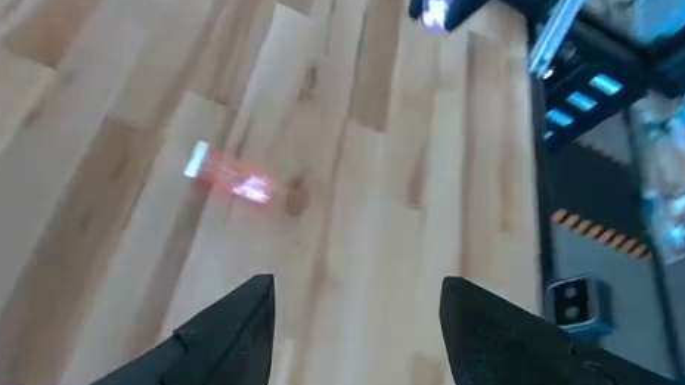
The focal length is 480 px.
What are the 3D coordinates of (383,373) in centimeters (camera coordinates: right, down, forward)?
(3.0, 13.4, 34.6)

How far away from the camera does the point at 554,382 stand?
0.214ft

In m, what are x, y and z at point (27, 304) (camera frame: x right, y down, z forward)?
(-0.183, 0.065, 0.265)

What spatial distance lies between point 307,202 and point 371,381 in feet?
0.47

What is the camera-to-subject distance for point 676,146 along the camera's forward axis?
242.9 centimetres

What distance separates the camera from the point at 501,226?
46.9cm

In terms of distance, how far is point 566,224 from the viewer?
187.1 centimetres

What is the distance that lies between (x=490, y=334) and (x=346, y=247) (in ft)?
0.98

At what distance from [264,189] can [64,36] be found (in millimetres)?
187

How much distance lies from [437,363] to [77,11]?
39.1 centimetres

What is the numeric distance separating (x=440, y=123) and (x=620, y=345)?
163.4 cm

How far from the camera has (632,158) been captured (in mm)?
2304

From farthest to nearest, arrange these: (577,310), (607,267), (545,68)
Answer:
(607,267)
(545,68)
(577,310)

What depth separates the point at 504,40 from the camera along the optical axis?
62.1cm

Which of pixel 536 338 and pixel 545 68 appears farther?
pixel 545 68

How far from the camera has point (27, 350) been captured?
0.26m

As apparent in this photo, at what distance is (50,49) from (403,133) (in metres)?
0.30

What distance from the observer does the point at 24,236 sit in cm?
28.0

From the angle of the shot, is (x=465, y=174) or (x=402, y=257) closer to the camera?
(x=402, y=257)

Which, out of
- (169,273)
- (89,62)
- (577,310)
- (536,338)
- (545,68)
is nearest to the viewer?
(536,338)

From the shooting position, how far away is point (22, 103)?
31.5cm

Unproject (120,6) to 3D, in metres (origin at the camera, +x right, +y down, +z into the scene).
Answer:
(-0.180, -0.150, 0.384)

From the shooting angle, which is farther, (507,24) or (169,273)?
(507,24)
